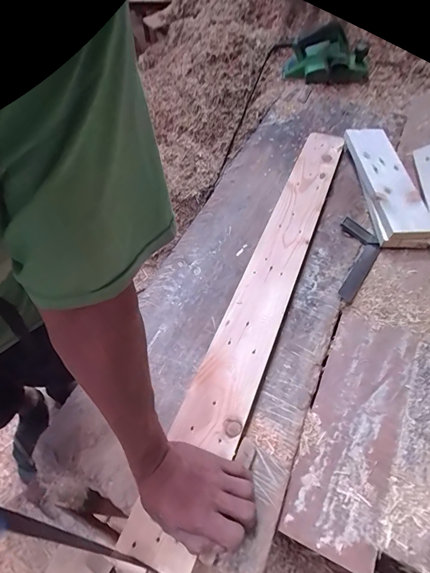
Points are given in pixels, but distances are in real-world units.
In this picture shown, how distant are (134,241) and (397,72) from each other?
0.794 metres

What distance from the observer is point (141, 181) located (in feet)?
0.980

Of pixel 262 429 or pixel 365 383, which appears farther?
pixel 365 383

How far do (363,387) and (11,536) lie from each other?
3.478ft

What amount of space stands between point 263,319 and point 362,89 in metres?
0.655

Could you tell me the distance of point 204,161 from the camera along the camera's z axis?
4.109ft

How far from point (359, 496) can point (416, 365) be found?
0.239 metres

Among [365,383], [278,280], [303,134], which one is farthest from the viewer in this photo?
[303,134]

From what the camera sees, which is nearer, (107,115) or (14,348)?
(107,115)

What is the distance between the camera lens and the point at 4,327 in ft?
1.880

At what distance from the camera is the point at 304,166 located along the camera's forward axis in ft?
2.655

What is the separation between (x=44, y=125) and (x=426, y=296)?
2.279 feet

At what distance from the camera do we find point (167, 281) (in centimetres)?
69.8

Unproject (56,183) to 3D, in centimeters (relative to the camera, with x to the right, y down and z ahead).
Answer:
(-10.5, -6.9, 23.6)

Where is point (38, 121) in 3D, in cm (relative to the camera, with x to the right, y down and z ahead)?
(-10.3, -9.6, 20.6)

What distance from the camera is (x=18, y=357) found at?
0.654 metres

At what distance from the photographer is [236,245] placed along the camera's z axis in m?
0.747

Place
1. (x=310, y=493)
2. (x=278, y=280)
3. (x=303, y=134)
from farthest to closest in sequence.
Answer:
(x=303, y=134) > (x=278, y=280) > (x=310, y=493)

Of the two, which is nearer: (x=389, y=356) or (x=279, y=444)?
(x=279, y=444)

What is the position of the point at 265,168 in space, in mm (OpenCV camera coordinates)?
(118, -277, 832)

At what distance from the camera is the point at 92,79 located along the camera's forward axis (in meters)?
0.197

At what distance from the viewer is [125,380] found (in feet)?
1.245

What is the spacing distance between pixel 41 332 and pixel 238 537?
451mm
